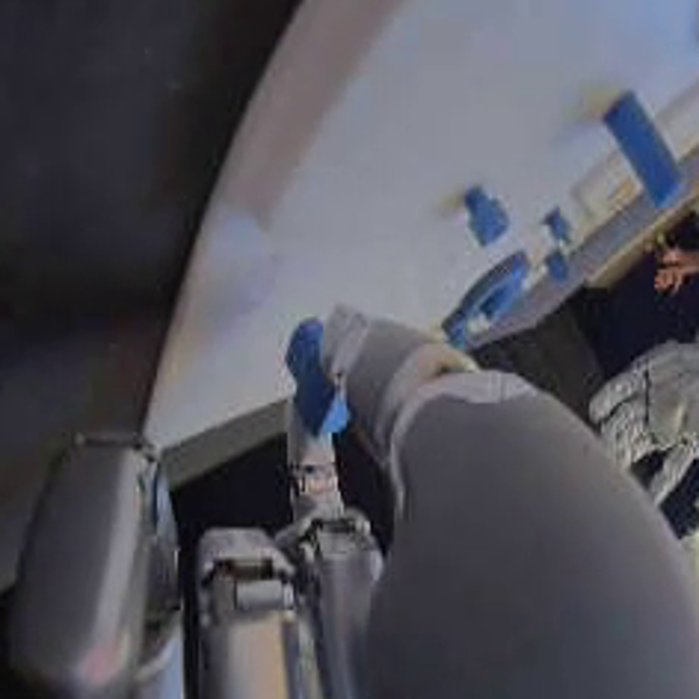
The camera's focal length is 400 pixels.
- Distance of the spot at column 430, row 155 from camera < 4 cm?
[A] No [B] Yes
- A
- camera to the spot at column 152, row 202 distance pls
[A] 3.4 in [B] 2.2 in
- A
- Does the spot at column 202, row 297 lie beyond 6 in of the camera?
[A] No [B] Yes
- A
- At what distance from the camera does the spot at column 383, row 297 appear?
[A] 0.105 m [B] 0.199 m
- B
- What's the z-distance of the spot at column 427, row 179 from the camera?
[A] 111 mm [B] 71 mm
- A
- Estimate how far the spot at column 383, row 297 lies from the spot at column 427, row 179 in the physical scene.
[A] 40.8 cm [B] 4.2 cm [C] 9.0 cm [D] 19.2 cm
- C
